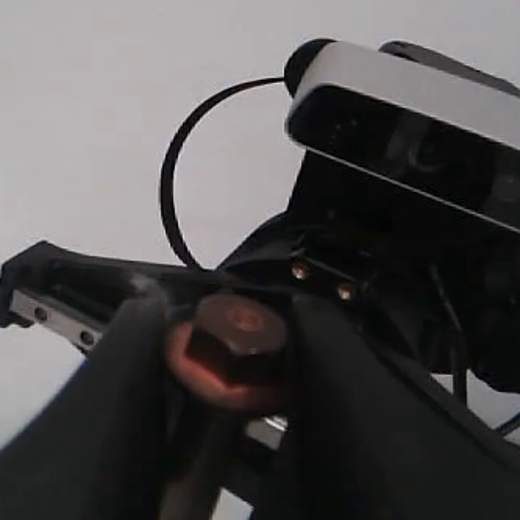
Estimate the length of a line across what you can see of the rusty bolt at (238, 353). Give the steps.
Actual size ≈ 1.6 cm
Opposite edges: (167, 352), (283, 355)
Apparent size = √((283 - 167)² + (355 - 352)²) = 116 px
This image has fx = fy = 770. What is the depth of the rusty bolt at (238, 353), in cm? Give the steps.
Depth = focal length × actual size / apparent size = 770 × 1.6 / 116 = 10.6 cm
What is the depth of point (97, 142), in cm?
73.3
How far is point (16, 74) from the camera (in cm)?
71.7
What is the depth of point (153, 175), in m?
0.739
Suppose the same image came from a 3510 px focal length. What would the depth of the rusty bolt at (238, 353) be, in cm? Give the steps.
Depth = focal length × actual size / apparent size = 3510 × 1.6 / 116 = 48.4 cm
